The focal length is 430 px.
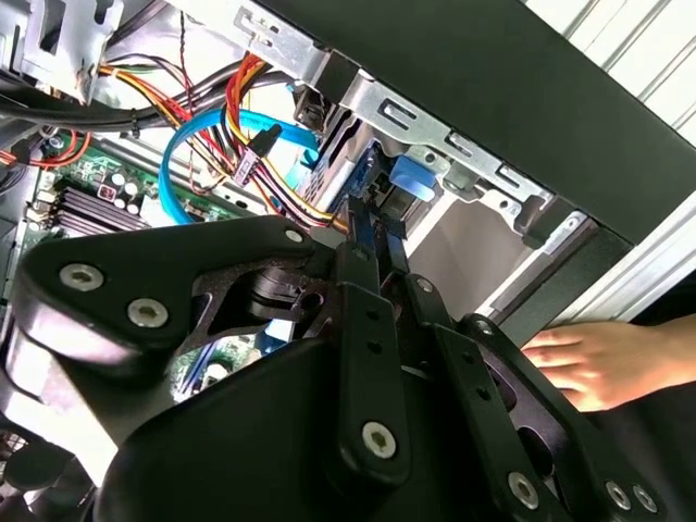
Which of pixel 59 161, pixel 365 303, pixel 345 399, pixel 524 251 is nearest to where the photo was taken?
pixel 345 399

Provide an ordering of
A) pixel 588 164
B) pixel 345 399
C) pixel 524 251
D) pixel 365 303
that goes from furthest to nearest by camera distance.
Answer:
pixel 524 251, pixel 588 164, pixel 365 303, pixel 345 399

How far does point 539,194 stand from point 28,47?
0.804 ft

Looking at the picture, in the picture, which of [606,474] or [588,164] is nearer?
[606,474]

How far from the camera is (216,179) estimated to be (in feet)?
0.986

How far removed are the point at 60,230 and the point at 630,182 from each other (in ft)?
1.153

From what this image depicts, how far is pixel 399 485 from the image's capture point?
0.194 feet

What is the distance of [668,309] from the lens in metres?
0.438

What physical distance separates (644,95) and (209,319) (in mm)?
342

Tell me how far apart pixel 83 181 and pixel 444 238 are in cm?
24.9

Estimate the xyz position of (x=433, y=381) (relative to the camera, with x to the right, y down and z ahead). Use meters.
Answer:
(0.019, 0.026, 0.092)

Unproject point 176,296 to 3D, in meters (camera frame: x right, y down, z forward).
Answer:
(-0.029, 0.006, 0.074)

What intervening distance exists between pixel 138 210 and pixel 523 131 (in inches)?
10.37

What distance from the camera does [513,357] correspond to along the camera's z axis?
110mm

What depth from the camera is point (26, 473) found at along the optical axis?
0.313m

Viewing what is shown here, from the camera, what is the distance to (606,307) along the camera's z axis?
414mm

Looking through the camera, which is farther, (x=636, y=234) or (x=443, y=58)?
(x=636, y=234)

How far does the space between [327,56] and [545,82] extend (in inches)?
2.49

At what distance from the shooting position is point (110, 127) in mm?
227

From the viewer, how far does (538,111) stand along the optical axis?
0.129 metres

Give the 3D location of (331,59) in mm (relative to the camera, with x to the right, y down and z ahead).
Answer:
(-4, -57, 122)

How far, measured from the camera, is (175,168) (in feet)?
0.992

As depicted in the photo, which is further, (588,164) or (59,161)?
(59,161)
